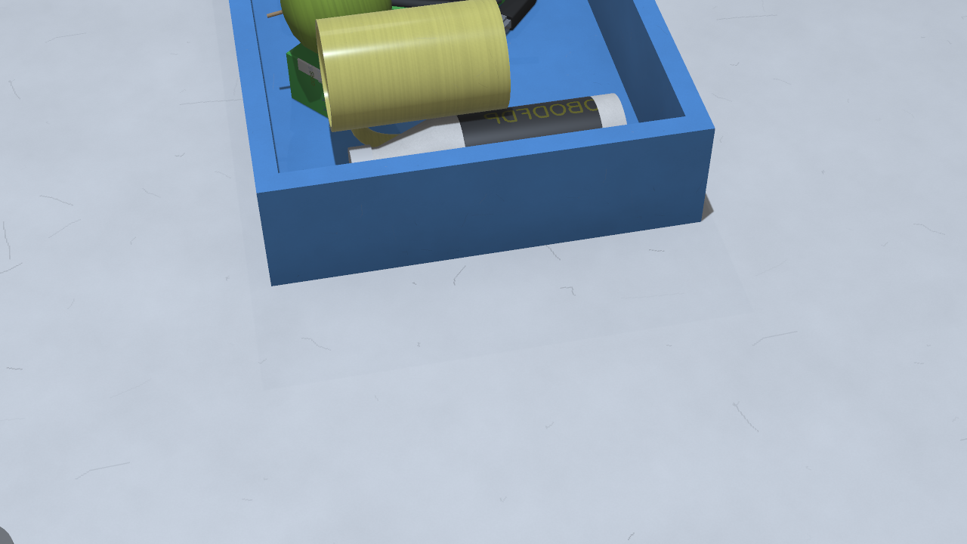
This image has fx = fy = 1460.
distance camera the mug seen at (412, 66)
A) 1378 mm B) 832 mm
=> B) 832 mm
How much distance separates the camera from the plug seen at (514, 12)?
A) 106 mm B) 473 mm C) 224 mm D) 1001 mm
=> D) 1001 mm
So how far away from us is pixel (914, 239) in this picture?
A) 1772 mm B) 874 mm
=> B) 874 mm
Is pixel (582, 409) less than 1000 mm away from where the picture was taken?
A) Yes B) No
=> A) Yes
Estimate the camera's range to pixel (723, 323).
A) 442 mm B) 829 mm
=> B) 829 mm
